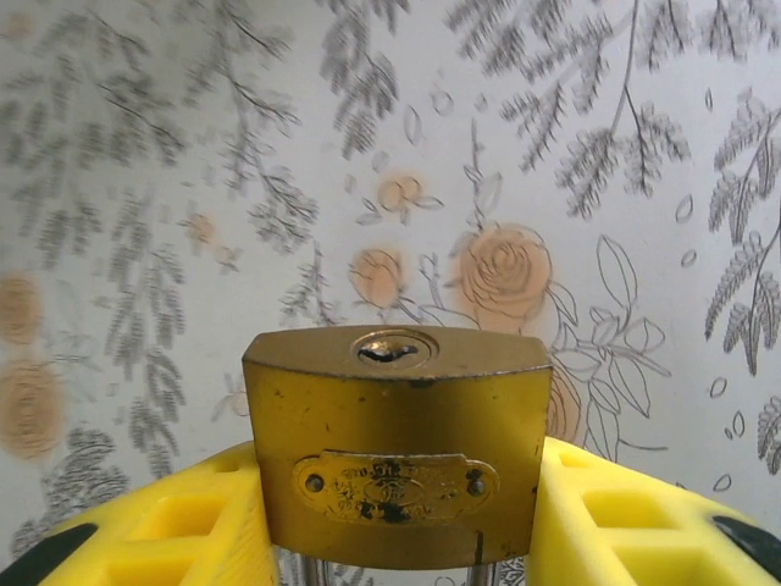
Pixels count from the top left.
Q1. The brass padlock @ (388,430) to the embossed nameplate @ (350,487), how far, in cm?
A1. 1.2 cm

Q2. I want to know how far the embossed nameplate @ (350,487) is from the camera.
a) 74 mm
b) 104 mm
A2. a)

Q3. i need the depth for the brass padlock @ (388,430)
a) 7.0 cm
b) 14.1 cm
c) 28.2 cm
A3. a)

